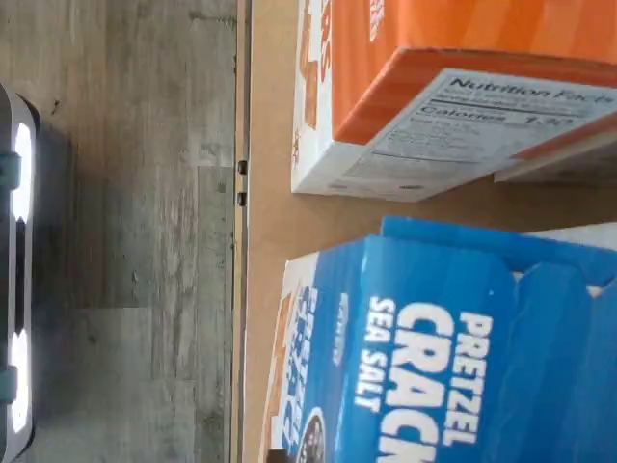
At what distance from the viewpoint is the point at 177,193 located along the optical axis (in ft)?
3.381

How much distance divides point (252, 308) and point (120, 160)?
78.8 centimetres

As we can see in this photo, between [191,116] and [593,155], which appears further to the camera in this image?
[191,116]

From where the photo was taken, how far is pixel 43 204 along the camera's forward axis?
3.264 feet

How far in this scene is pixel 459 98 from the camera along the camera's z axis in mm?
143

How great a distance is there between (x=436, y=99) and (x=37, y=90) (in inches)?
40.37

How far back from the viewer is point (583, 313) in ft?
0.371

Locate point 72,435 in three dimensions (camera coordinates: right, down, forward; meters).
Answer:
(-0.408, 0.323, 0.980)

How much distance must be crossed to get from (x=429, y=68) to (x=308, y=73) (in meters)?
0.137

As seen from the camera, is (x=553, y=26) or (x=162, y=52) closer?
(x=553, y=26)

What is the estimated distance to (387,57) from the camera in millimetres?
127

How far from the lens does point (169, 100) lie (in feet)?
3.404

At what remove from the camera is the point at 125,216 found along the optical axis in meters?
1.014

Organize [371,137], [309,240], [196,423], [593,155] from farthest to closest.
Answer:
[196,423], [309,240], [593,155], [371,137]

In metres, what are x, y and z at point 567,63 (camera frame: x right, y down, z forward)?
(0.051, -0.037, 0.120)

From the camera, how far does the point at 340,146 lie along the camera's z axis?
0.201 m

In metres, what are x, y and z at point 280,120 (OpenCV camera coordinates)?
(-0.020, -0.068, 0.324)

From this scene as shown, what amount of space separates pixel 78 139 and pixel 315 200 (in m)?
0.815

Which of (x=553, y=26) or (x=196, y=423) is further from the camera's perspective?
(x=196, y=423)

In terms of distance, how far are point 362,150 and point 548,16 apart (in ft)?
0.305

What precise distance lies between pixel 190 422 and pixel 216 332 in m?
0.158

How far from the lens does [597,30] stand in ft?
0.390

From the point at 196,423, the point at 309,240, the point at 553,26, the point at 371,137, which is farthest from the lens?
the point at 196,423
